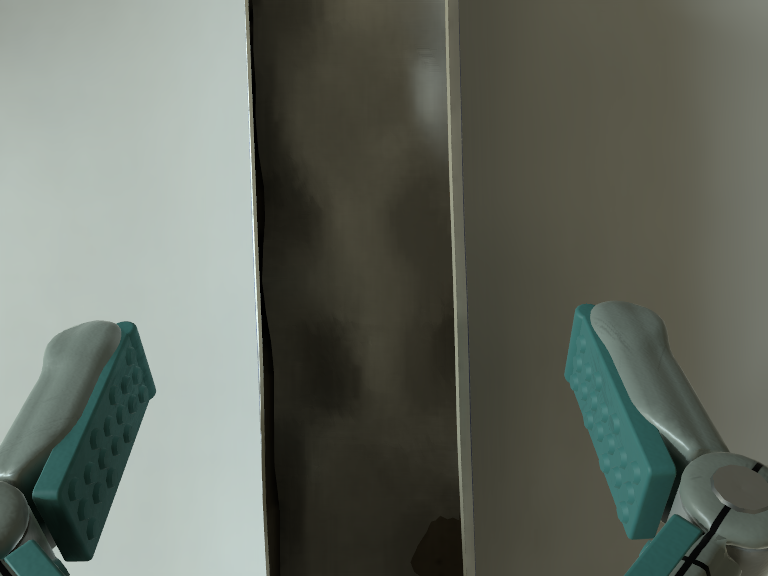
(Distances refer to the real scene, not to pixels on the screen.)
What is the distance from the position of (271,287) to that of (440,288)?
0.109ft

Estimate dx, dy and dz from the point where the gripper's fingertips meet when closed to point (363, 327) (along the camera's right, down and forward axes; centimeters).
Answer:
(0.0, -0.2, 1.7)

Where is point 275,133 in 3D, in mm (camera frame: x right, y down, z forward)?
(-21, -29, 135)

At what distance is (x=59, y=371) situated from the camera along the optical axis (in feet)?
0.343

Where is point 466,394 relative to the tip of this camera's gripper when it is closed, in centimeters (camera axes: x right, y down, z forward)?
(1.9, 1.0, 1.0)

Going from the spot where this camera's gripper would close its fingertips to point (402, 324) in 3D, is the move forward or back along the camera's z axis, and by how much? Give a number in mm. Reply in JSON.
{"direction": "forward", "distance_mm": 19}

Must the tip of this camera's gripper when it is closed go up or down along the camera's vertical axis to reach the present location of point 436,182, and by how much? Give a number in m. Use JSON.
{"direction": "up", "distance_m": 0.030}

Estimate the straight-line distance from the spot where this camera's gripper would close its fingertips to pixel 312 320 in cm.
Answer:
2.3

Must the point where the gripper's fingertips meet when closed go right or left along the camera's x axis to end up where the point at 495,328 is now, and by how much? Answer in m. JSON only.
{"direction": "right", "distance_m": 0.029}

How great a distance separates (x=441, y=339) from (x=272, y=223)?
0.136 ft

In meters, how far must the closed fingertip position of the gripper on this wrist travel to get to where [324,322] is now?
0.021

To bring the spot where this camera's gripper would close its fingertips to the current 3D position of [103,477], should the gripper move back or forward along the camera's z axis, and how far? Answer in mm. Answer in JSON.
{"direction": "back", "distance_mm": 19}

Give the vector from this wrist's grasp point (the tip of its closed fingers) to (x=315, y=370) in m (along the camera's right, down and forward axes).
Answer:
(-0.010, 0.008, 0.029)

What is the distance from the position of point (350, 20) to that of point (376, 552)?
0.108 meters

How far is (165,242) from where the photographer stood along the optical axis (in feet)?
0.508

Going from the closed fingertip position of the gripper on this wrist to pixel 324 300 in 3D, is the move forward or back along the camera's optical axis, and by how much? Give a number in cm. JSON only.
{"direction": "forward", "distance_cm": 1.8}

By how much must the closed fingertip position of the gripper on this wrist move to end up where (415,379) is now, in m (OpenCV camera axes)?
(0.011, 0.009, 0.022)

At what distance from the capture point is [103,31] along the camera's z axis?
154 millimetres

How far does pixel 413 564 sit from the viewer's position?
156 millimetres

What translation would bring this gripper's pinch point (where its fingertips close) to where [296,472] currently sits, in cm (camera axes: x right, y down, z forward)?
(-1.3, 2.7, 2.3)
